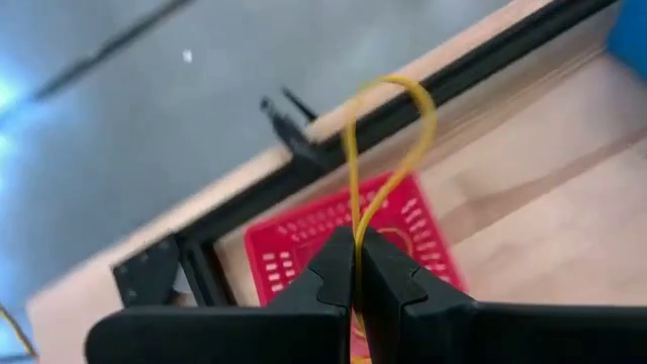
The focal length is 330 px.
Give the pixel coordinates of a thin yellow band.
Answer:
(389,142)

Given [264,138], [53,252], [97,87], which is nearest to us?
[264,138]

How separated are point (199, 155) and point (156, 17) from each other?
73.7 centimetres

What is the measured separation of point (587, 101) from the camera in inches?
9.25

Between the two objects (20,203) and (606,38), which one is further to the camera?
(20,203)

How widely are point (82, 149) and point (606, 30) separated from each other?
5.735 feet

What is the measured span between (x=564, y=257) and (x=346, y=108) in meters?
0.186

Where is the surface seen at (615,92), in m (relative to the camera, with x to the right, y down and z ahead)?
(0.208, -0.066, 0.232)

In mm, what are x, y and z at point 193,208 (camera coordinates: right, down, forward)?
(-108, 20, 268)

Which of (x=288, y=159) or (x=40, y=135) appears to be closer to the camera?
(x=288, y=159)

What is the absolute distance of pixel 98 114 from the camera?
1448 millimetres

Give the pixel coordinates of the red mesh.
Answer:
(302, 238)

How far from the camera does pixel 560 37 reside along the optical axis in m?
0.248

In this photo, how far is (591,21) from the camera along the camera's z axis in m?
0.245

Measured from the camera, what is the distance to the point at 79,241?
1339mm

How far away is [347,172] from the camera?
0.261 metres

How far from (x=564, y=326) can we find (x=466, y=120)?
23.9 centimetres

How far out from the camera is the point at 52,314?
286 mm

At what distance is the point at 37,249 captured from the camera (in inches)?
54.20
